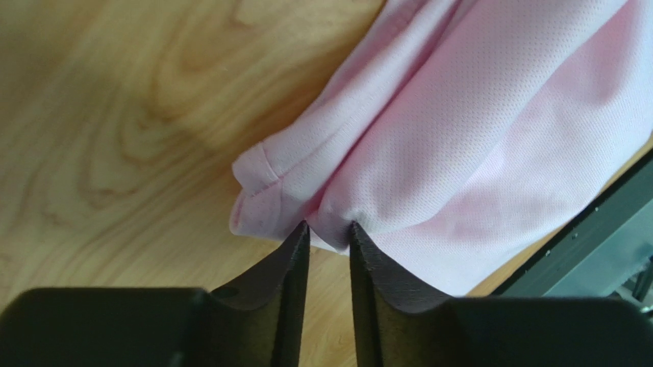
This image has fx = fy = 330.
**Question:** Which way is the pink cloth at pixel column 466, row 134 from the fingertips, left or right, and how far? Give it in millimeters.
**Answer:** 53 millimeters right

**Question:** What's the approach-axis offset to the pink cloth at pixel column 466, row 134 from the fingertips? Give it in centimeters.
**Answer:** approximately 1.8 centimeters

